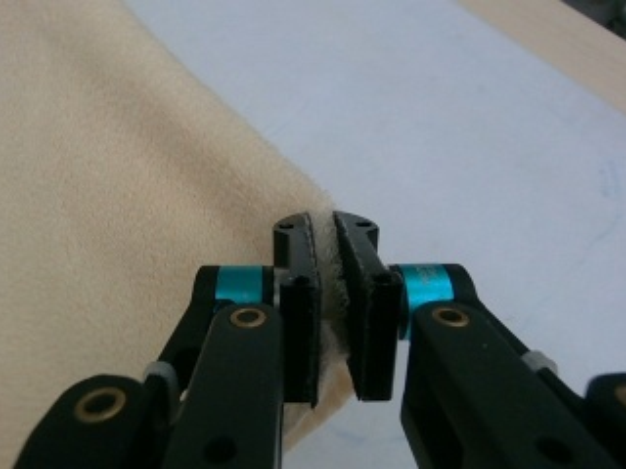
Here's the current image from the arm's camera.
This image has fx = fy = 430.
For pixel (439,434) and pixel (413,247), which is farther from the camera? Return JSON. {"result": "pixel (413,247)"}
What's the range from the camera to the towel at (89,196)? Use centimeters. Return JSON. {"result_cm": 16.2}
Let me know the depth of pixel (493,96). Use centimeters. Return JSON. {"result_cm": 21.7}
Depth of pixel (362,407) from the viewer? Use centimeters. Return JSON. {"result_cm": 15.1}
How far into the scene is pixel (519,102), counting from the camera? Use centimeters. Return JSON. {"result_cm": 21.7}
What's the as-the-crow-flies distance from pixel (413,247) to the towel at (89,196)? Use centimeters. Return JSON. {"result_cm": 13.3}
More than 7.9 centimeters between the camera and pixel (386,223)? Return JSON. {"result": true}
